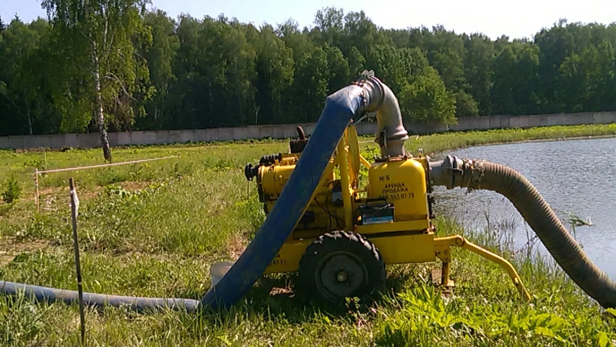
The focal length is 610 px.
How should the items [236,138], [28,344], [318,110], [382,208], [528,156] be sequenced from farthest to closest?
[318,110], [236,138], [528,156], [382,208], [28,344]

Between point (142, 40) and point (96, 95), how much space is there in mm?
15548

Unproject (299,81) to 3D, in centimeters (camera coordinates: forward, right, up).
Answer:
(6675, -93, 1005)

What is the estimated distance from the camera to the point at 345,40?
243ft

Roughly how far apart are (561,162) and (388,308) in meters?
19.8

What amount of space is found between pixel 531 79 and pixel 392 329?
74953 mm

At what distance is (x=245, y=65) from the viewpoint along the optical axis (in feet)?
209

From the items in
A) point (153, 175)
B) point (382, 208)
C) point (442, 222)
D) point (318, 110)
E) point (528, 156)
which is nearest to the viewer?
point (382, 208)

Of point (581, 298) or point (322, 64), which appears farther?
point (322, 64)

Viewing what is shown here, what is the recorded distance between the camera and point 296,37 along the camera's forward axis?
7212cm

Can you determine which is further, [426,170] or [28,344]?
[426,170]

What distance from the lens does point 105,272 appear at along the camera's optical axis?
6.78m

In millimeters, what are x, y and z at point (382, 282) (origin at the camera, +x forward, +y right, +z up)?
(5461, 671, -974)

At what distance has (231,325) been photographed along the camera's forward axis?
16.4 ft

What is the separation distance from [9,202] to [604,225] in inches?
485

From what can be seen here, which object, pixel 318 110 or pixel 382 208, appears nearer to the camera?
pixel 382 208

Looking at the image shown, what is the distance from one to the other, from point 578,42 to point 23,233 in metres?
81.9

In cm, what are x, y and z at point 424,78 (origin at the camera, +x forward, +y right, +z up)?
(6269, 1203, 979)

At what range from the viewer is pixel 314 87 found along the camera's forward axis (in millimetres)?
65438

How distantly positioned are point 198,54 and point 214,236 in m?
59.2

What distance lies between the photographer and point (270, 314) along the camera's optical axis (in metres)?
5.31

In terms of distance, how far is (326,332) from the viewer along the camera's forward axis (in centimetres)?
496

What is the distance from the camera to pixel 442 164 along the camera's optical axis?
614 cm
